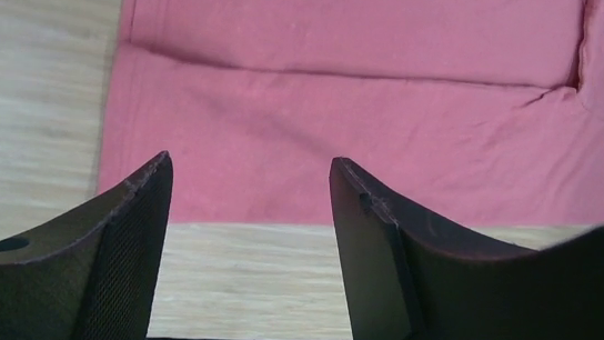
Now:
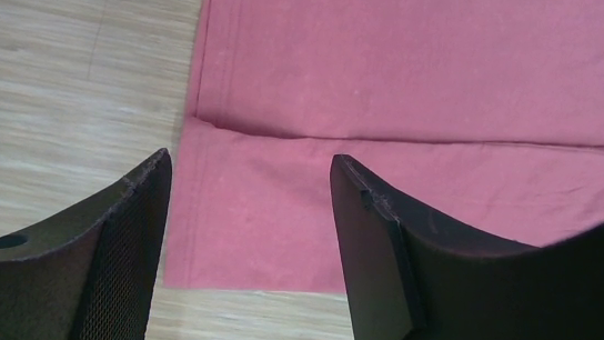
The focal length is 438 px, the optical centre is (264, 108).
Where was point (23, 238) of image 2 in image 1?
on the gripper
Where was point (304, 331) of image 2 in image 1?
[239, 262]
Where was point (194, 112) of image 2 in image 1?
[129, 38]
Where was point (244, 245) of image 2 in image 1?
[180, 178]
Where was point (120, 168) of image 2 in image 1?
[45, 99]
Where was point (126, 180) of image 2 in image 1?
on the gripper
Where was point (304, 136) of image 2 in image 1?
[242, 66]
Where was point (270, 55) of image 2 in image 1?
out of view
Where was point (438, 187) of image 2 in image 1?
[366, 120]
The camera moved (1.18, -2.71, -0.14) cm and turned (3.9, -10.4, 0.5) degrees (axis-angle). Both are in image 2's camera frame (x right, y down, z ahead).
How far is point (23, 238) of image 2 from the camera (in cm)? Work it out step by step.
Same point in image 1: it moves with the camera, so can't triangulate
Depth by eye: about 7.5 cm
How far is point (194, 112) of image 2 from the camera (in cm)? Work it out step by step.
Same point in image 1: (129, 38)
Lens distortion: small
Without the rotation = (129, 38) rotated by (-3.9, 10.4, -0.5) degrees = (213, 71)
Shift in y = 71 - 112 = -41 px
Pixels from centre = 71 - 108 = -37 px
Depth = (focal length * move down - pixels from centre * move ahead) / shift = (438 * (-2.71) - (-37) * (-0.14)) / (-41) = (-1186.98 - 5.18) / (-41) = -1192.16 / (-41) = 29.1 cm
